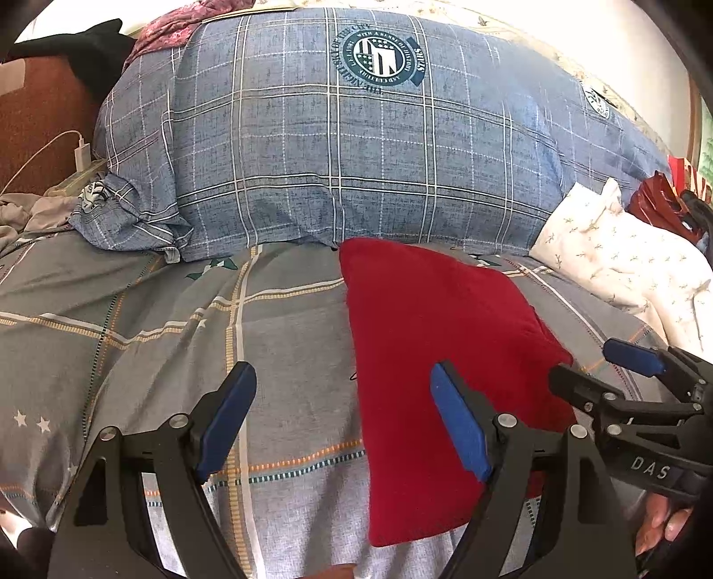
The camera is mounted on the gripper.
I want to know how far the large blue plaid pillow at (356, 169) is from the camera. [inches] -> 15 inches
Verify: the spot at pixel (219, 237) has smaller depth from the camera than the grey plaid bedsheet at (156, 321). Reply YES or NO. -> NO
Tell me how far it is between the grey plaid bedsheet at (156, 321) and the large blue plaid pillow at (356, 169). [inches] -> 14 inches
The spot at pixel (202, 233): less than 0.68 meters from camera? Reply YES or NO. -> YES
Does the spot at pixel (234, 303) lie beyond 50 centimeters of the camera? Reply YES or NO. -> NO
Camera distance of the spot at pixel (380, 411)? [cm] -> 15 centimeters
